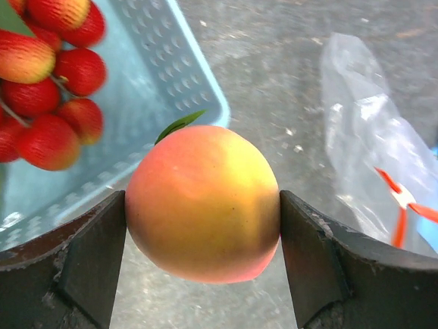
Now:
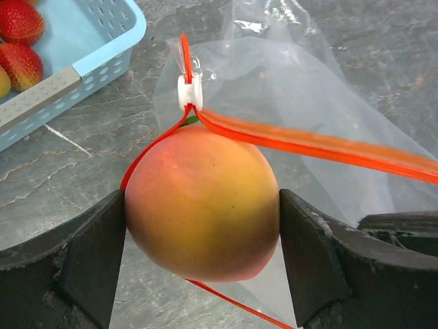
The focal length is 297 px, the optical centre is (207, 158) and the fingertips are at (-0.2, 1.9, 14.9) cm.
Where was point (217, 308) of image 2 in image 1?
out of view
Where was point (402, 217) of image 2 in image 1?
out of view
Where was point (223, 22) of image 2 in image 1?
[266, 76]
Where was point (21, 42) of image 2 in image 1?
[85, 95]
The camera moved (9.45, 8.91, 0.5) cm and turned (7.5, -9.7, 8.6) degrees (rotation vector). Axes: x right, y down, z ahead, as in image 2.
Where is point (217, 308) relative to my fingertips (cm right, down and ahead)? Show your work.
Match in image 1: out of view, so can't triangulate
Depth: about 27.5 cm
Right of the camera = (x - centre x) * depth / focal length = (217 - 207) * 27.5 / 297 = 0.9 cm
Down from the camera = (y - centre y) * depth / focal length = (308 - 158) * 27.5 / 297 = 13.9 cm
From the fingertips = (right, down, depth) - fingertips = (0.9, 13.9, 27.5) - (-0.2, 1.9, 14.9) = (1.1, 12.0, 12.6) cm
Would the fingertips close on that exact spot? no
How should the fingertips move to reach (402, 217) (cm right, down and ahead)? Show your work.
Match in image 1: out of view, so can't triangulate
Depth: about 13.5 cm
Right of the camera = (x - centre x) * depth / focal length = (402 - 207) * 13.5 / 297 = 8.9 cm
Down from the camera = (y - centre y) * depth / focal length = (217 - 158) * 13.5 / 297 = 2.7 cm
From the fingertips = (right, down, depth) - fingertips = (8.9, 2.7, 13.5) - (-0.2, 1.9, 14.9) = (9.1, 0.8, -1.4) cm
Would the fingertips close on that exact spot? no
